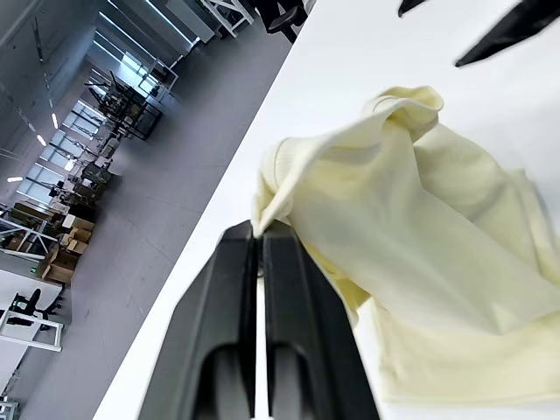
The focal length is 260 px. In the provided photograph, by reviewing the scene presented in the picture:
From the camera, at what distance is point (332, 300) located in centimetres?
6.1

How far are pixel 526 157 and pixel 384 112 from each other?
0.628 feet

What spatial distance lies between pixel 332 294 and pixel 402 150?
119 millimetres

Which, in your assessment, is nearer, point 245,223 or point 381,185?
point 245,223

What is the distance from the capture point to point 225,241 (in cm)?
7.5

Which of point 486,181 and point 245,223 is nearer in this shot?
point 245,223

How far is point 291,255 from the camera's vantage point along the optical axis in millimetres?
69

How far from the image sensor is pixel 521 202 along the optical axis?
20.5 cm

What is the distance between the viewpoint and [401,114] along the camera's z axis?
0.474ft

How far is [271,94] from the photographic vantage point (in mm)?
769

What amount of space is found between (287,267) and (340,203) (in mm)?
53

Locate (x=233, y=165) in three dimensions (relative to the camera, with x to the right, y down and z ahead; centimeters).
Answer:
(-12.1, -14.7, 68.8)

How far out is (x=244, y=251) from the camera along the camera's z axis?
71 mm

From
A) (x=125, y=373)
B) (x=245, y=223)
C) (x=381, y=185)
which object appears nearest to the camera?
(x=245, y=223)

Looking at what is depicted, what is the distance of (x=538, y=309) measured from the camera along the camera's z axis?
0.159 meters

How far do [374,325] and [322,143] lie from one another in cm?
20.7

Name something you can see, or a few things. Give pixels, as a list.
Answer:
- cloth (411,227)

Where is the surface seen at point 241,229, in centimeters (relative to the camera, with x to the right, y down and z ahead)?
(-1.2, 0.2, 8.1)
